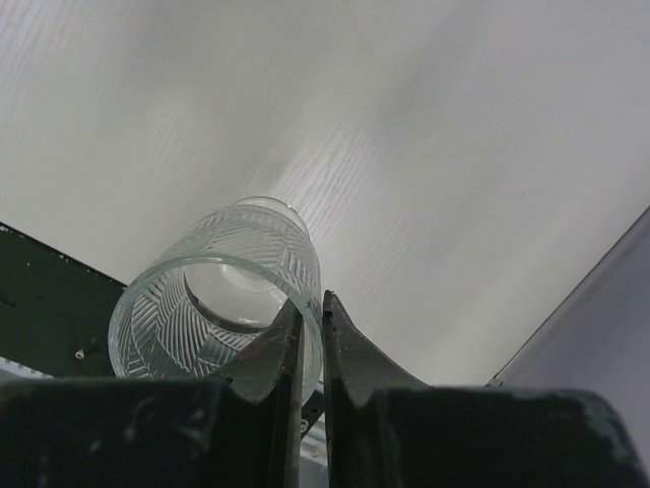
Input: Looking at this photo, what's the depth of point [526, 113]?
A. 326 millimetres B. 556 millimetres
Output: A
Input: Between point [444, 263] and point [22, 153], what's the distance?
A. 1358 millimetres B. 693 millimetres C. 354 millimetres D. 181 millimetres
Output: C
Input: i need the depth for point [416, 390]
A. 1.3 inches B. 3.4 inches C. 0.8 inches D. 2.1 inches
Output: A
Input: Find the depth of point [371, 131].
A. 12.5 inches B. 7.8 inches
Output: A
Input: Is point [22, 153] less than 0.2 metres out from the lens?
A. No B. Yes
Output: A
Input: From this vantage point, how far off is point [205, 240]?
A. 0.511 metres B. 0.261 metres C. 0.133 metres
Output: C
